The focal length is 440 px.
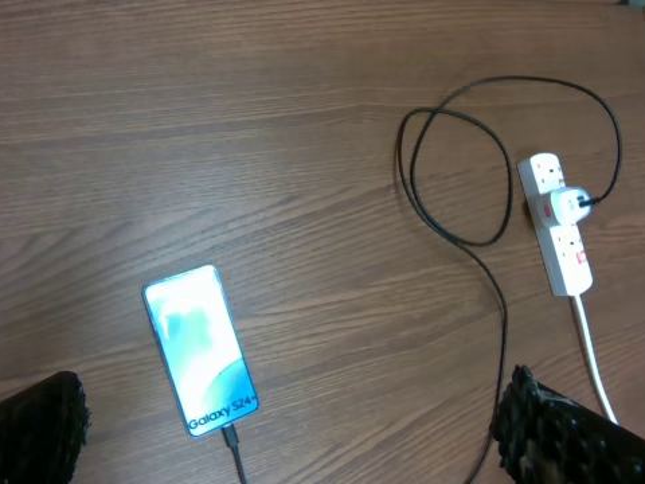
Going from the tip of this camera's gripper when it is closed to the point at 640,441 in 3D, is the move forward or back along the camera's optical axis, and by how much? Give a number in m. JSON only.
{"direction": "back", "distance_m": 0.026}

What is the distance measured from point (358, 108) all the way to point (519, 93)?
292 mm

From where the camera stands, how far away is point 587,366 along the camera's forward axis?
66.3cm

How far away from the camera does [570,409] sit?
8.0 cm

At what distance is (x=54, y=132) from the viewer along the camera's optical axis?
41.3 centimetres

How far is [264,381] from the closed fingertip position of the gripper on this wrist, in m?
0.391

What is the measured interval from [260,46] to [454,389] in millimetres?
487

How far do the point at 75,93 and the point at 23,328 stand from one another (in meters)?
0.235

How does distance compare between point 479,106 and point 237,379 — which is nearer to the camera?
point 237,379

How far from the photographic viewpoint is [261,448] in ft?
1.486

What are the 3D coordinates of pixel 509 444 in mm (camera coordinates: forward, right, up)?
(99, 42, -45)

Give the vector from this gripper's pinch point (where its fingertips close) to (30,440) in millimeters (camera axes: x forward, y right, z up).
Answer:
(-21, -46, -1)

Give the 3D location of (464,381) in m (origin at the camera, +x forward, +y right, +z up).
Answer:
(0.569, 0.181, -0.179)

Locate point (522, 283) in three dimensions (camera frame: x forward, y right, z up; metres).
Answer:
(0.633, 0.282, -0.058)

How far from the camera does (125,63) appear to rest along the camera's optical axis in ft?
1.478

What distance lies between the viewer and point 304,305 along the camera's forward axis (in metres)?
0.494

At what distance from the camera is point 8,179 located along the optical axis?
0.392 m

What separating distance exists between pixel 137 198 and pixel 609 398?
28.30 inches

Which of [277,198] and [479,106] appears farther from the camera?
[479,106]

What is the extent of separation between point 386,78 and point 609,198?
1.444 feet

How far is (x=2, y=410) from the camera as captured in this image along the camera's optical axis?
0.231 ft

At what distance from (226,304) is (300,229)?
121 millimetres

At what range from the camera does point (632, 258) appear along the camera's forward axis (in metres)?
0.740

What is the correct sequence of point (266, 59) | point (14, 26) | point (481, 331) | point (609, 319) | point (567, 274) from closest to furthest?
1. point (14, 26)
2. point (266, 59)
3. point (481, 331)
4. point (567, 274)
5. point (609, 319)

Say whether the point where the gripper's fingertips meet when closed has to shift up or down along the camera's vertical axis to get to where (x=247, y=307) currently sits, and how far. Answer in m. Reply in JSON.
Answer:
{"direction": "down", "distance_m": 0.036}

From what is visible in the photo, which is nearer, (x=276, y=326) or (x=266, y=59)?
(x=276, y=326)

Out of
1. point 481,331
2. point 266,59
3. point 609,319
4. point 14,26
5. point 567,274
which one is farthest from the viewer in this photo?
point 609,319
